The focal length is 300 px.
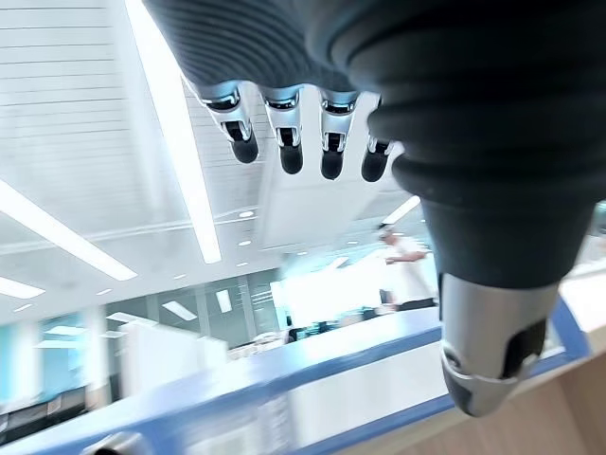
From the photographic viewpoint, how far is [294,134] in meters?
0.177

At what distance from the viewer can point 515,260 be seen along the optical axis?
0.060 metres

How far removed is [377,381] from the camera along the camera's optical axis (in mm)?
144

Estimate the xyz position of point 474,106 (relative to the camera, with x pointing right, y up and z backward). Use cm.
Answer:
(2.6, 2.2, -4.7)

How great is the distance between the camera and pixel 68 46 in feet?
3.791

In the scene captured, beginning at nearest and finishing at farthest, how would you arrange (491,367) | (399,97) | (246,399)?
(399,97), (491,367), (246,399)

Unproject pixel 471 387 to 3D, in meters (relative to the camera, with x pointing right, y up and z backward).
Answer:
(0.046, -0.041, -0.086)

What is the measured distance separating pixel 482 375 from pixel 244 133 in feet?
0.484

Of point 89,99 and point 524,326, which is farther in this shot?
point 89,99

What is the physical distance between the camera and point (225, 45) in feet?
0.235

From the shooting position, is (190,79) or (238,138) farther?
(238,138)

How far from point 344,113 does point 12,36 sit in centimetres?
160.2

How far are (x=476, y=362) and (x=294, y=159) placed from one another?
0.155 metres

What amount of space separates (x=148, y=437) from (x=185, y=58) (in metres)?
0.150

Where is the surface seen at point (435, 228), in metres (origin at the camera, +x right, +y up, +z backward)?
(0.029, 0.004, -0.069)

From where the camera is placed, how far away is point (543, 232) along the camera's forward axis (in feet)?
0.183

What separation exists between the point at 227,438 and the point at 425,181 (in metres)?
0.137

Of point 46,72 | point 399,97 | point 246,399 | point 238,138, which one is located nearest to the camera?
point 399,97

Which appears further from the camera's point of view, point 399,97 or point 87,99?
point 87,99

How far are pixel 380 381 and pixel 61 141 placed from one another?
1.988m

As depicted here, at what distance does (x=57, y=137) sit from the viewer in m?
1.495

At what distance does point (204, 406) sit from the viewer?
0.136 metres

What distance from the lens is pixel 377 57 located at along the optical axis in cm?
5.3
